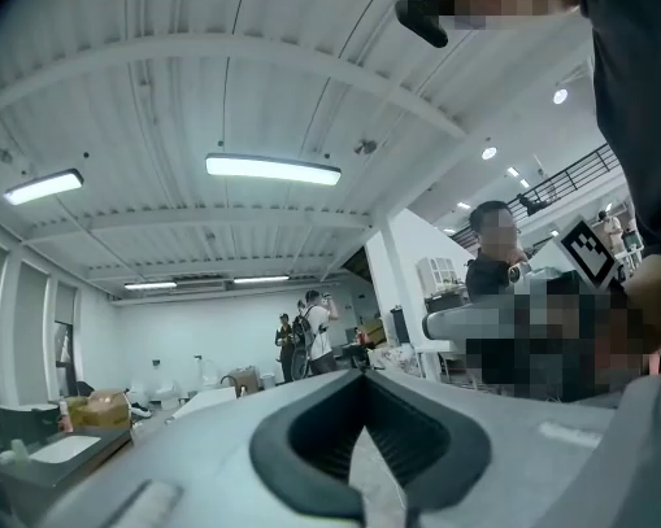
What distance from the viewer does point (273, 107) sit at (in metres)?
1.339

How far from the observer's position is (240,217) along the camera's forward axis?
243.5cm

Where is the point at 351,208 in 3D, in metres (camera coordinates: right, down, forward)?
(0.306, -0.860, 2.949)

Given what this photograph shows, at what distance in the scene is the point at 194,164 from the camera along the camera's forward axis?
168.8cm

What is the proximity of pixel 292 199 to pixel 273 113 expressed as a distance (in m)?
1.209

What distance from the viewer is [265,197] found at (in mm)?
2422

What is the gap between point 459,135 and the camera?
1.505 meters

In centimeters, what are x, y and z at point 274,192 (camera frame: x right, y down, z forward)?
(-69.9, -87.9, 236.6)

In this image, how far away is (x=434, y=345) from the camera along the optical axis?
5.825 ft

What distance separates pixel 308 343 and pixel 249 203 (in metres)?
2.008

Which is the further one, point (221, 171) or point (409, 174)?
point (409, 174)

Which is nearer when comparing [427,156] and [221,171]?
[221,171]

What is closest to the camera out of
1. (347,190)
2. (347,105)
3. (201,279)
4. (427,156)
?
(347,105)

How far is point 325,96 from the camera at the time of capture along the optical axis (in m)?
1.314

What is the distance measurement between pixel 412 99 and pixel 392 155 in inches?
32.01

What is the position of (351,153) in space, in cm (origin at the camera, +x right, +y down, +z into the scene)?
(19.4, -118.0, 194.5)

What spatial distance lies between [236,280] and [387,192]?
11.191 feet

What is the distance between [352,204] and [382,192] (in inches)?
18.55

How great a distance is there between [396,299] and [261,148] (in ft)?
9.871

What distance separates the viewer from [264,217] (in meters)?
2.547

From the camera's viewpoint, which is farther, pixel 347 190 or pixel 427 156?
pixel 347 190

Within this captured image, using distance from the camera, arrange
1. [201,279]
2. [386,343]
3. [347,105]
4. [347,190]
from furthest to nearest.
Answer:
[201,279]
[386,343]
[347,190]
[347,105]

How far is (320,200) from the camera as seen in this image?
2.656 m
